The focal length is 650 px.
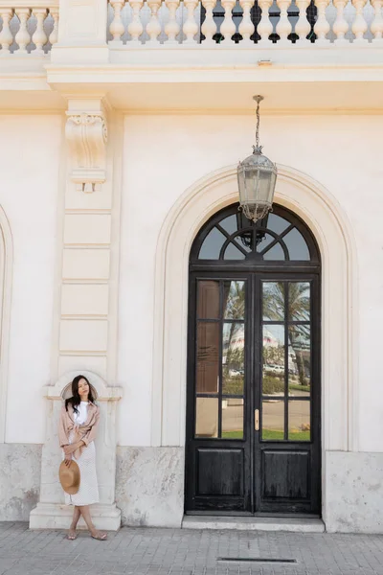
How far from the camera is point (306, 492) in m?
7.64

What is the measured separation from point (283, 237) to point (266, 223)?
10.8 inches

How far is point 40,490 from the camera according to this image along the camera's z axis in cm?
732

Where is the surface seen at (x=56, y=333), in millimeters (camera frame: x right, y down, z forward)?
(-1580, 545, 7586)

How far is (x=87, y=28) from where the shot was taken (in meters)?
7.43

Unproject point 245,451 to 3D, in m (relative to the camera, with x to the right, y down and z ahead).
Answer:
(0.64, 1.96, 7.70)

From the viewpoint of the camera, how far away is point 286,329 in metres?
7.87

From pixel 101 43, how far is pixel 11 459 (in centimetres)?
488

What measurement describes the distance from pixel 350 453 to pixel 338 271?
2085mm

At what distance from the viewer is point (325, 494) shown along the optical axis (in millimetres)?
7336

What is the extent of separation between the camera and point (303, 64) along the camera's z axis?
6996 millimetres

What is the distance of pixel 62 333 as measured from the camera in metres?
7.50

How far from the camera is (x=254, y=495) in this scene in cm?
765

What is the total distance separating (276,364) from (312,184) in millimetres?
2196

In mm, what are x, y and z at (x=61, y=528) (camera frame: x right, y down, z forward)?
(-1442, 2676, 7176)

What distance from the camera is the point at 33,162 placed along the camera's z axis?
7883 mm

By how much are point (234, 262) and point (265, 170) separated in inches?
55.7

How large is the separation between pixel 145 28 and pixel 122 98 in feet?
3.85
